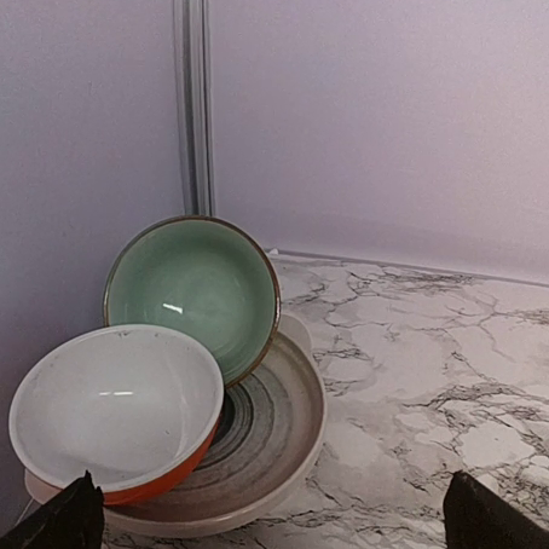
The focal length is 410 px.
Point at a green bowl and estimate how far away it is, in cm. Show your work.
Position in the image: (195, 277)
Edge pixels: (123, 251), (275, 328)
Size in the image = sqrt((275 - 123)^2 + (328 - 251)^2) = 170 px
True size ≈ 11.6 cm
Depth = focal length * true size / size in the image = 410 * 11.6 / 170 = 28.0 cm
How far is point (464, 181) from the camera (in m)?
0.413
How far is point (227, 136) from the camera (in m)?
0.448
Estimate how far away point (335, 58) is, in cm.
38.0
